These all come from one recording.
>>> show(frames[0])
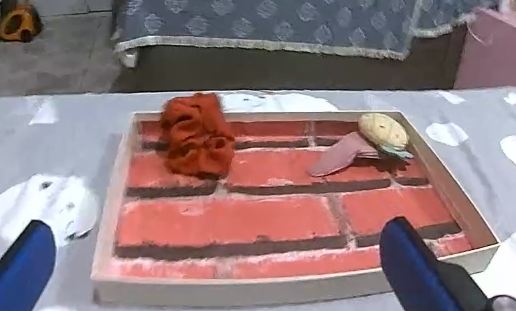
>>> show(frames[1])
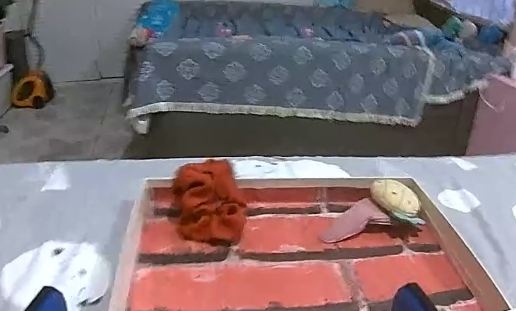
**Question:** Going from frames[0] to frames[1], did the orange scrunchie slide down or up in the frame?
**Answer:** down

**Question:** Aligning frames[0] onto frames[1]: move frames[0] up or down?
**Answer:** down

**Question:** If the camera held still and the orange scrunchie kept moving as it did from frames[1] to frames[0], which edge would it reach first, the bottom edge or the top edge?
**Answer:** the top edge

